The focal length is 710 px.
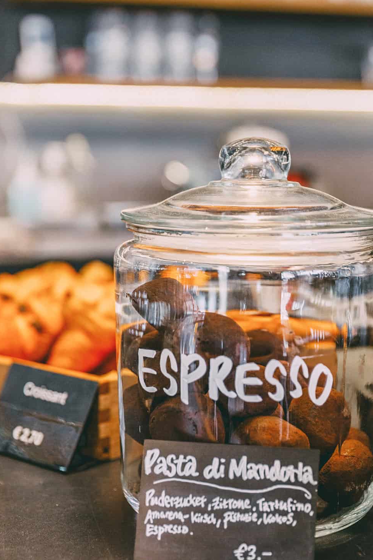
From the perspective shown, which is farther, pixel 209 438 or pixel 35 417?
pixel 35 417

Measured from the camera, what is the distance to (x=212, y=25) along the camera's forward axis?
3040 mm

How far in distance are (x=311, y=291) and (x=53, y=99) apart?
102 inches

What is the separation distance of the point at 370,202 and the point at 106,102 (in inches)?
57.7

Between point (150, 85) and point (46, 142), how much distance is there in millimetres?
677

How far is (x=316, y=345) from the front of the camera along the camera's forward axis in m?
0.56

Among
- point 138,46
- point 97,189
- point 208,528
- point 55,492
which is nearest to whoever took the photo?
point 208,528

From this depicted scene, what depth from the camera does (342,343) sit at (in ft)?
1.93

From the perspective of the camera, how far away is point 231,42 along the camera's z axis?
326 centimetres

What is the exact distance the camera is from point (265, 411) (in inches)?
21.4

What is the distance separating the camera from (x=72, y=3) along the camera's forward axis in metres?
3.01

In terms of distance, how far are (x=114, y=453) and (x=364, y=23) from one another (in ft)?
9.97

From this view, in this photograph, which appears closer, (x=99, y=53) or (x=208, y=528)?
(x=208, y=528)

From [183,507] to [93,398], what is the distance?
0.74ft

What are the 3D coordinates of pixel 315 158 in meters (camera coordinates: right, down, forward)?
(0.65, -0.61, 3.52)

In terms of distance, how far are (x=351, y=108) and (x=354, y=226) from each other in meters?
2.87

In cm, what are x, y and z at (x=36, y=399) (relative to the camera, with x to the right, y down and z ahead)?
(-16, 13, 76)

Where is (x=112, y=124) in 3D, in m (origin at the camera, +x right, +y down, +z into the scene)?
(-0.35, -0.74, 3.32)

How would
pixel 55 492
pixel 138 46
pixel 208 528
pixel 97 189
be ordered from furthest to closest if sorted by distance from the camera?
pixel 97 189 → pixel 138 46 → pixel 55 492 → pixel 208 528

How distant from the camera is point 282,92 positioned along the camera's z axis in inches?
123

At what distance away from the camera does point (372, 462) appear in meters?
0.60

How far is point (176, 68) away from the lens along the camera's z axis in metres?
2.84

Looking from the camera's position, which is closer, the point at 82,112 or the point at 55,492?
the point at 55,492
